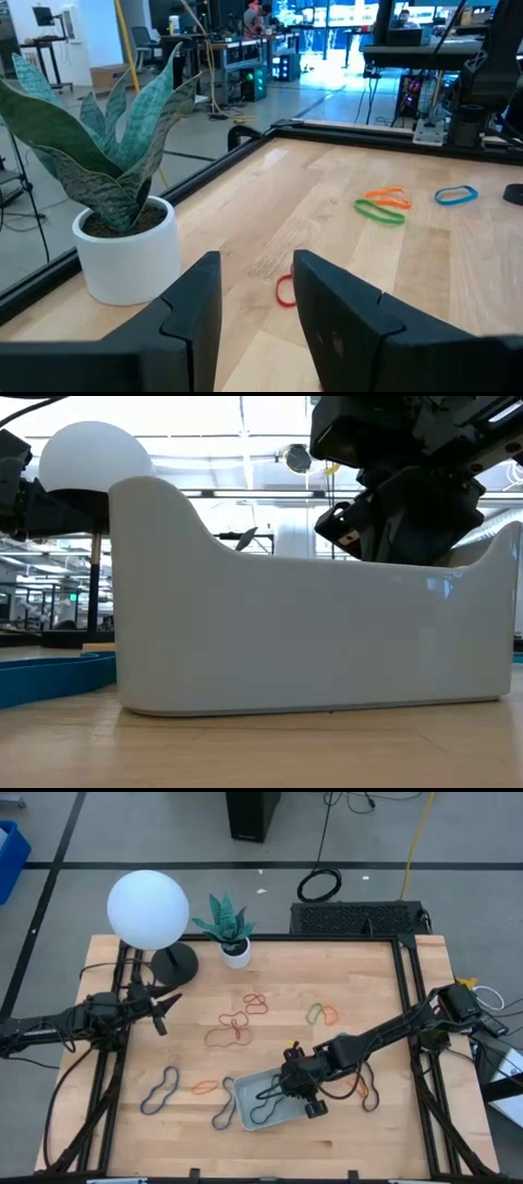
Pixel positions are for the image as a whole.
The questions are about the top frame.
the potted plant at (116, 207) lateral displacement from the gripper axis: 4.0 inches left
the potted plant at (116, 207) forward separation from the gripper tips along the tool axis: 7.3 inches
